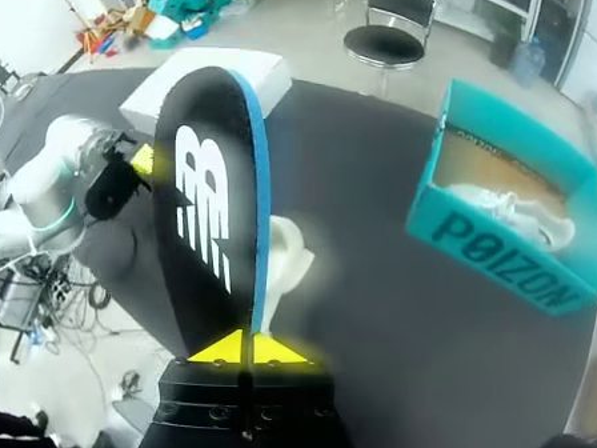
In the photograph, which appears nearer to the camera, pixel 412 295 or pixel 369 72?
pixel 412 295

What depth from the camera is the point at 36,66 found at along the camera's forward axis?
2309mm

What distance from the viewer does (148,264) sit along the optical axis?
0.522 meters

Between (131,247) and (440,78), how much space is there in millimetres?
2151

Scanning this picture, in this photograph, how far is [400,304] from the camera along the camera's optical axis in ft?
1.436

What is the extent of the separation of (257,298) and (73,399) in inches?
76.14

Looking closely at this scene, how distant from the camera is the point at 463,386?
0.362m

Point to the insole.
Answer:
(213, 226)

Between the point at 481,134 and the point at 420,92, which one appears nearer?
the point at 481,134

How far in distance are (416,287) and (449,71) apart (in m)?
2.045

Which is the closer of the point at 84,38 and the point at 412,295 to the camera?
the point at 412,295

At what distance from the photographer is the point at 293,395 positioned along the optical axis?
75 millimetres

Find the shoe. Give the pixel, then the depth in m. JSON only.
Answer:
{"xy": [292, 255], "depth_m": 0.419}

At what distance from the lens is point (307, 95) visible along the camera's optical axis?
655 mm

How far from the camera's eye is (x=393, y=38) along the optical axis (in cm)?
106.0

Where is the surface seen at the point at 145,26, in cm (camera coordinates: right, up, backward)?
(-167.0, 237.7, -234.4)

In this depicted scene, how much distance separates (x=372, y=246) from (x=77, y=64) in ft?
16.837

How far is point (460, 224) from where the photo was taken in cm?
37.0

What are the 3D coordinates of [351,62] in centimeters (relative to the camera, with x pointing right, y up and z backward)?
(44.1, 121.1, -185.7)
